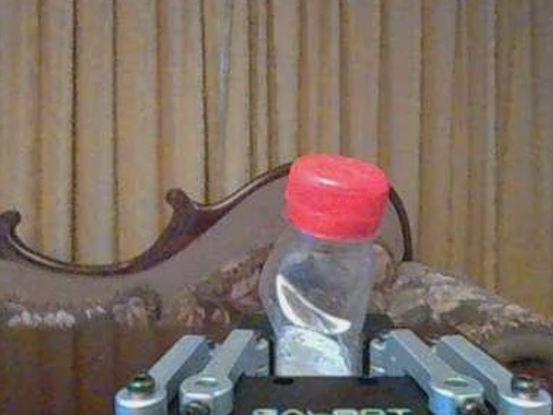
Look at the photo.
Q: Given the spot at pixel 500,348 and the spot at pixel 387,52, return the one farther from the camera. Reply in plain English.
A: The spot at pixel 387,52 is farther.
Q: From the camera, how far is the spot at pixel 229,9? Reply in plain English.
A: Depth: 2.45 m.
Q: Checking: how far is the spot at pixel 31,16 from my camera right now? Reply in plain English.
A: It's about 2.39 m away.
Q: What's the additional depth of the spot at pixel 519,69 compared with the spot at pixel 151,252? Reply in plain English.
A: Looks like 0.60 m.
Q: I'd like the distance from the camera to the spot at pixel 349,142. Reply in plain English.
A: Roughly 2.54 m.
